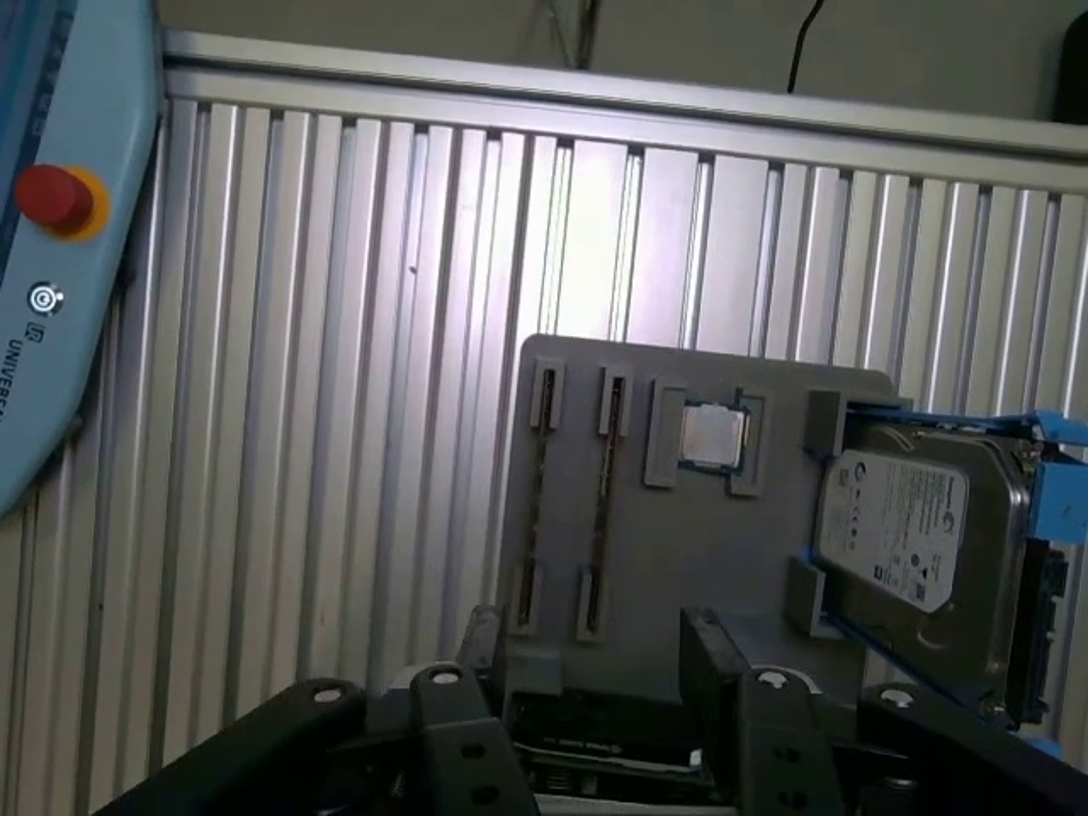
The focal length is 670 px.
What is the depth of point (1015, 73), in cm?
81.4
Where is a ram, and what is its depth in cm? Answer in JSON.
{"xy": [604, 493], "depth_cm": 36.6}
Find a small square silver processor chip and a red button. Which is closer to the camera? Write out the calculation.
Small square silver processor chip: at (713, 436), depth ≈ 36.0 cm
Red button: at (55, 199), depth ≈ 31.7 cm
Depths: 31.7 < 36.0
Closer to the camera: red button
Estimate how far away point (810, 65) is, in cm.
80.1
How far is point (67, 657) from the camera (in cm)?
38.0
